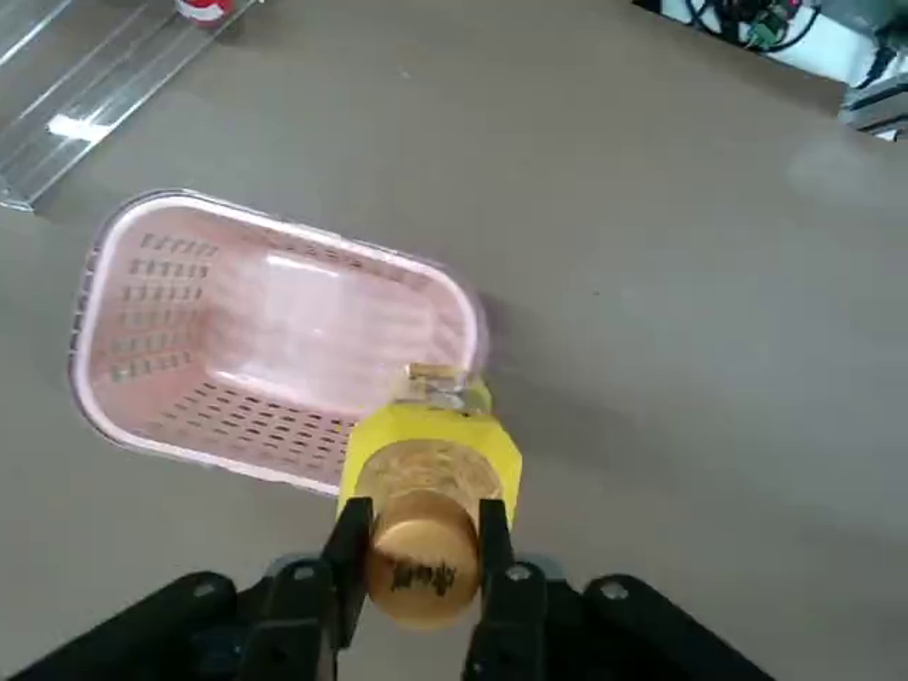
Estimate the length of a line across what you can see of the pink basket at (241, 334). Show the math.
Actual size ≈ 19.8 cm
Edges: (239, 471), (310, 228)
Apparent size = √((310 - 239)² + (471 - 228)²) = 253 px
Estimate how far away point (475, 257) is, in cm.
59.0
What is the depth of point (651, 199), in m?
0.598
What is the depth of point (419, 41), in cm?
55.7
